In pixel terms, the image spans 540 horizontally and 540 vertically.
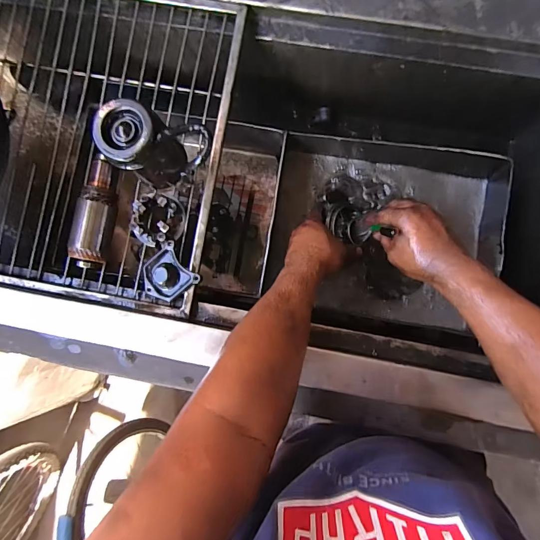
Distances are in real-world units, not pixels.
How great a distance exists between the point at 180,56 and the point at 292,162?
0.758 feet

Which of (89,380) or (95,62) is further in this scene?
(89,380)

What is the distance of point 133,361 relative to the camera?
18.50 inches

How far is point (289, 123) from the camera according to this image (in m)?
0.694

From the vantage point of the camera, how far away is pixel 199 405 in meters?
0.310

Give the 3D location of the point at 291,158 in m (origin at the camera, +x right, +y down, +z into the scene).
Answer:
(0.037, -0.190, 0.631)

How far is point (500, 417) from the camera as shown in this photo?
1.433 ft

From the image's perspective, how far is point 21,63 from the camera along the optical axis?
0.512 m

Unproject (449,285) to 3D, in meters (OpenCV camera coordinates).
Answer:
(0.209, 0.018, 0.429)

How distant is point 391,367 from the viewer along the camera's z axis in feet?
1.492

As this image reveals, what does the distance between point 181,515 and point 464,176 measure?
62.3 centimetres

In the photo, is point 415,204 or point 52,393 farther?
point 52,393

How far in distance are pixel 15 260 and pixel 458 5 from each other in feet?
2.237

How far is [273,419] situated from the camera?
341mm

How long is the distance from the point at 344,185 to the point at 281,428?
1.398ft

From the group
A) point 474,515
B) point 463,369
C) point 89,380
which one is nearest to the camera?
point 474,515

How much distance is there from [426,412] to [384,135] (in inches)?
18.84

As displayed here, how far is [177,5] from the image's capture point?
50.0 centimetres

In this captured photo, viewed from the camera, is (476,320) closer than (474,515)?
No

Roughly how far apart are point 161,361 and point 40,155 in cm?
32.9

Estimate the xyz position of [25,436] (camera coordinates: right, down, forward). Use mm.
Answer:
(-846, 578, 1277)

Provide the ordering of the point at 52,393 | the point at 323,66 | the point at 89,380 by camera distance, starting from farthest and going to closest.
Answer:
the point at 89,380, the point at 52,393, the point at 323,66

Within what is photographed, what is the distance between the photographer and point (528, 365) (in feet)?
1.179
